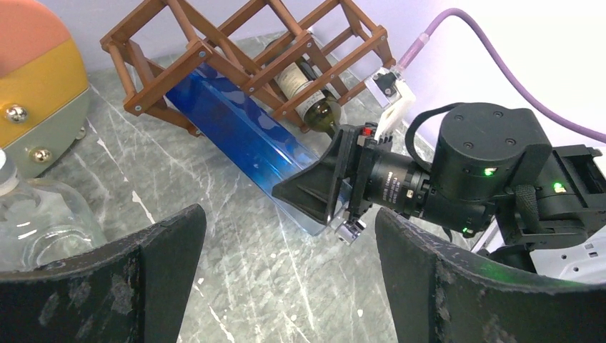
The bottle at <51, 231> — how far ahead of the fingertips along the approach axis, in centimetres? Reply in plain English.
Along the gripper's pointing direction, the bottle at <51, 231> lies ahead of the fingertips by 5.5cm.
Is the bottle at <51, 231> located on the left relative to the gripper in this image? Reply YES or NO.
YES.
